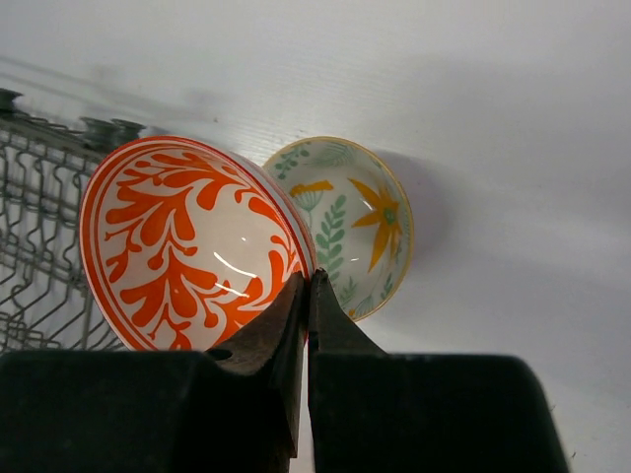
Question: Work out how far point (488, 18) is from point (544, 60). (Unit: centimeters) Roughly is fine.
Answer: ~5 centimeters.

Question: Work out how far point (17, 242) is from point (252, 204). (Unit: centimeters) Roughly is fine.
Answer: ~42 centimeters.

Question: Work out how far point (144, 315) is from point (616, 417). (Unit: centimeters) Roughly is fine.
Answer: ~30 centimeters.

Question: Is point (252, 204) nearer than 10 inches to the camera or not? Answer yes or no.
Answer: Yes.

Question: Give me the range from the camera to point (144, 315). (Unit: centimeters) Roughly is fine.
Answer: ~19 centimeters.

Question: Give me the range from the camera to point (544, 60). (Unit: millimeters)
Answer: ~252 millimeters.

